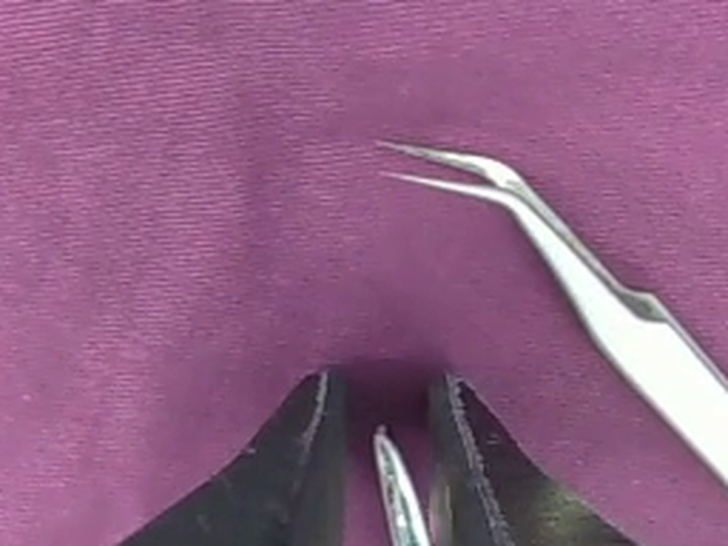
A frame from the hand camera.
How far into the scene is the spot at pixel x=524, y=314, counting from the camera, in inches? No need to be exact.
The spot at pixel x=524, y=314 lies at roughly 6 in from the camera.

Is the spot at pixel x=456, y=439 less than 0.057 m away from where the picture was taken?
nope

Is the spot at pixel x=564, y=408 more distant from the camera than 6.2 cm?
yep

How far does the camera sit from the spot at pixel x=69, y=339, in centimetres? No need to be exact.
The distance from the camera to the spot at pixel x=69, y=339 is 15 cm.

